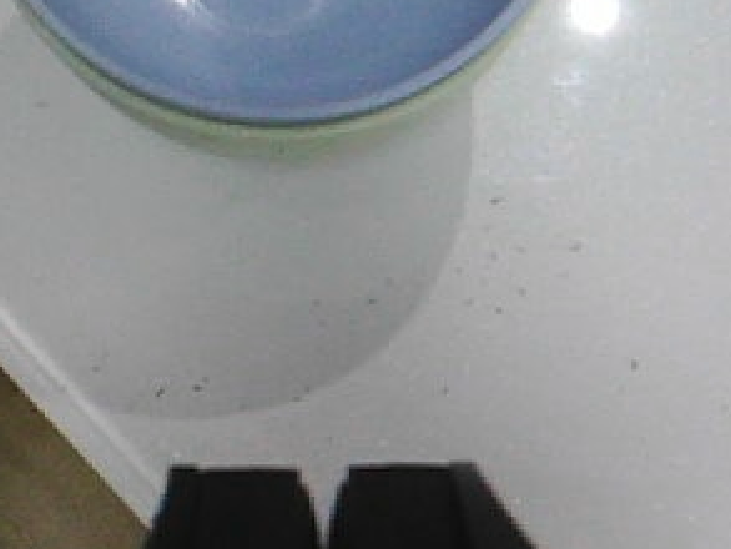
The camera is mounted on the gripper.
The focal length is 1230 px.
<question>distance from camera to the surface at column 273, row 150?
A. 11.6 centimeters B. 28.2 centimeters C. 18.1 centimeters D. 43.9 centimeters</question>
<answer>B.</answer>
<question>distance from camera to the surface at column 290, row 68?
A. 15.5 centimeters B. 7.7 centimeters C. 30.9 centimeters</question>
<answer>C.</answer>
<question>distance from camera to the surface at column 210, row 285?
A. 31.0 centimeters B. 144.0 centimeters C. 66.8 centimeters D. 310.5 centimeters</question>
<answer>A.</answer>
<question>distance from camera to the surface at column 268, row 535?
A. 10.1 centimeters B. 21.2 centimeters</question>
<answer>A.</answer>
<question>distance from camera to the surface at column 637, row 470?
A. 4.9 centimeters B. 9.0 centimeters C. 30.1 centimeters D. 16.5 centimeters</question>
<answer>C.</answer>
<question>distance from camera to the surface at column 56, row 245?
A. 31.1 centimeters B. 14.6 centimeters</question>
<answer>A.</answer>
